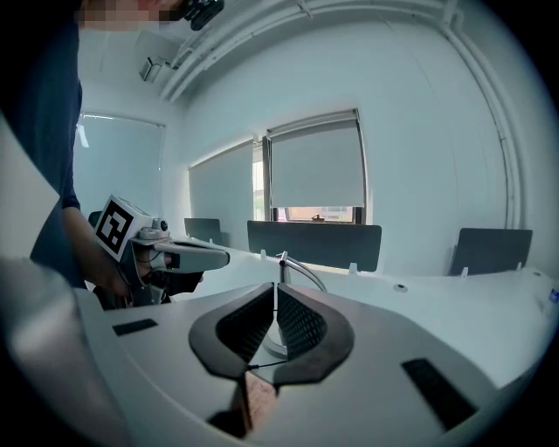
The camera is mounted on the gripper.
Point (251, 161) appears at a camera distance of 110.8 cm.
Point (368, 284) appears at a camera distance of 50.0 cm.
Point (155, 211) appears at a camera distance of 137.4 cm.
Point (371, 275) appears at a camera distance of 56.4 cm.
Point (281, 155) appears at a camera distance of 102.6 cm.
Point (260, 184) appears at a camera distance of 116.4 cm.
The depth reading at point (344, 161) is 80.8 cm.
